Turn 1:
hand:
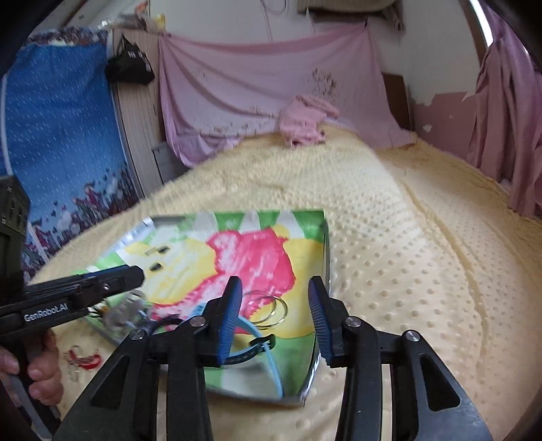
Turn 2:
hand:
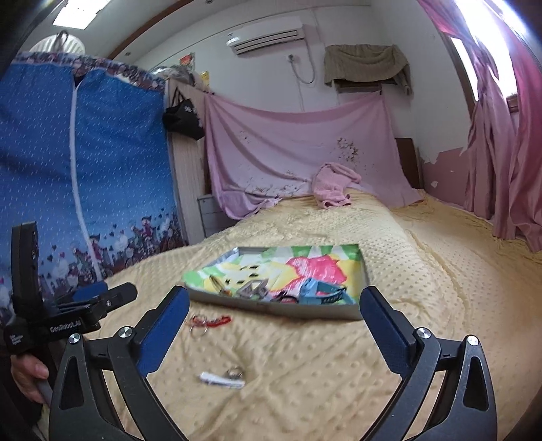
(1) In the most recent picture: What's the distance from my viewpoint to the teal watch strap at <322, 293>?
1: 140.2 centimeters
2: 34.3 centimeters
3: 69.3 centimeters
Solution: 2
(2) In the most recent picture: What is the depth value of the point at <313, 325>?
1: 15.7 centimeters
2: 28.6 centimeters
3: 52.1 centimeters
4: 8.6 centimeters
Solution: 2
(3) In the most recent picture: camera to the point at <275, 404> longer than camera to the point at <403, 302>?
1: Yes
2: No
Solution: 2
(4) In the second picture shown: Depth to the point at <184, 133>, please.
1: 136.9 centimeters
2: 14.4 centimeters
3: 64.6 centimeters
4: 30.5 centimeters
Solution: 1
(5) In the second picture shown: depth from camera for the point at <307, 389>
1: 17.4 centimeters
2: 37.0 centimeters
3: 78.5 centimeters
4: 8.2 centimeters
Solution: 1
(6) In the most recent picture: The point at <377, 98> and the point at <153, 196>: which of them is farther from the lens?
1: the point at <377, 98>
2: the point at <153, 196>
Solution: 1
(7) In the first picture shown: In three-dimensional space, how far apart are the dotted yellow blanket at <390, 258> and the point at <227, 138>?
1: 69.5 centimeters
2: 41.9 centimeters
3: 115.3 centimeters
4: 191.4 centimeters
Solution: 3
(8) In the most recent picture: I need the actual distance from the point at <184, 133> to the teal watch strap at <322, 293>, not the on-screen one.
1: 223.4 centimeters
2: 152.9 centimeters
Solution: 2
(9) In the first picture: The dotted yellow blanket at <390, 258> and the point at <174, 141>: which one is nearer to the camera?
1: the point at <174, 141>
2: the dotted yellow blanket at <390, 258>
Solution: 2
